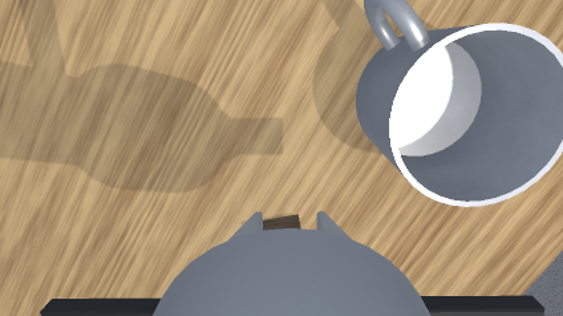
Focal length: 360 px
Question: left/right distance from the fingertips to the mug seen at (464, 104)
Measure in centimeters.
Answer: Right: 12.2 centimeters

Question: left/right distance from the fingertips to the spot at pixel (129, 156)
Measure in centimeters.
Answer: Left: 11.8 centimeters

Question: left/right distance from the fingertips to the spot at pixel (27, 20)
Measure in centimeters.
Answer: Left: 17.3 centimeters

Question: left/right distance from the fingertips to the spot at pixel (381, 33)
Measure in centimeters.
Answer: Right: 5.6 centimeters

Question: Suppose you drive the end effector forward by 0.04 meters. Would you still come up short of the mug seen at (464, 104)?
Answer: Yep

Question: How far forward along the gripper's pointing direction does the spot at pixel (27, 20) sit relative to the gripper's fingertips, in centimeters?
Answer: 10.1 centimeters

